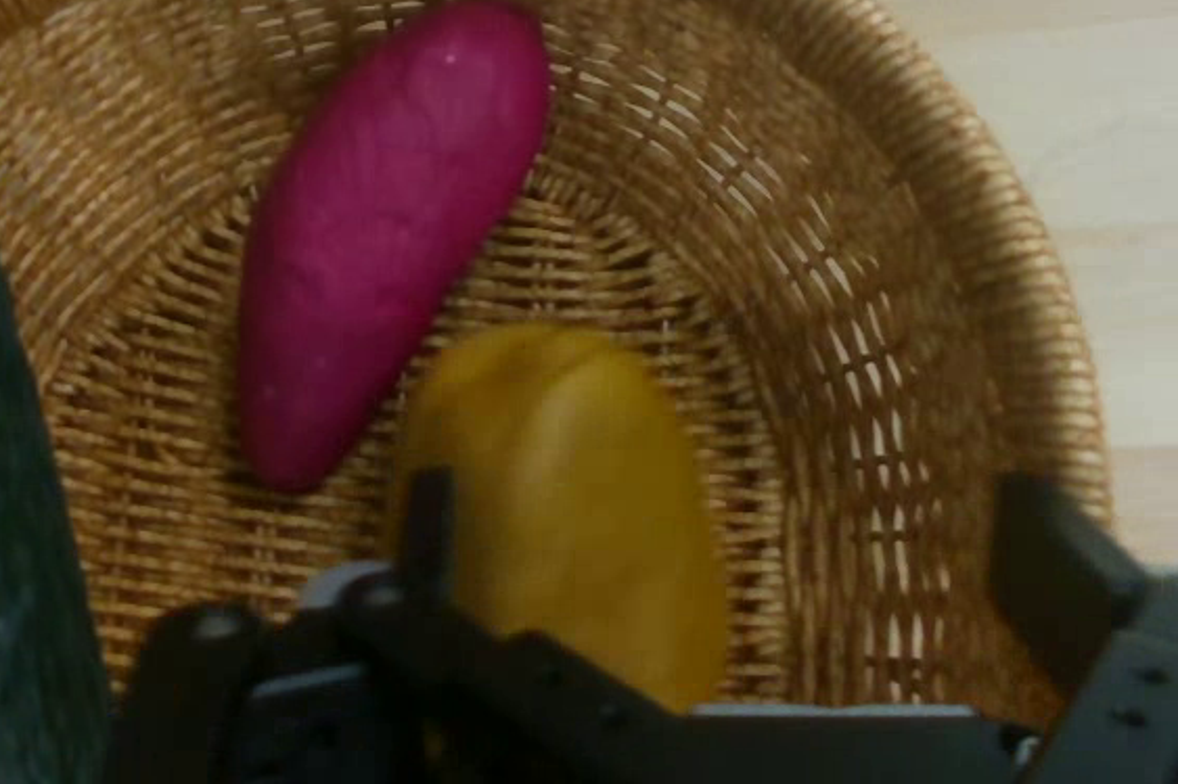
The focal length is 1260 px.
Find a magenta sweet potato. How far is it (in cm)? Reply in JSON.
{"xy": [381, 241], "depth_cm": 24.8}
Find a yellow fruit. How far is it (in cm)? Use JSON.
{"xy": [574, 502], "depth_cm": 21.7}
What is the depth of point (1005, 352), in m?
0.21
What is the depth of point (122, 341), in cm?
29.9
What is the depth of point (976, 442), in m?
0.22
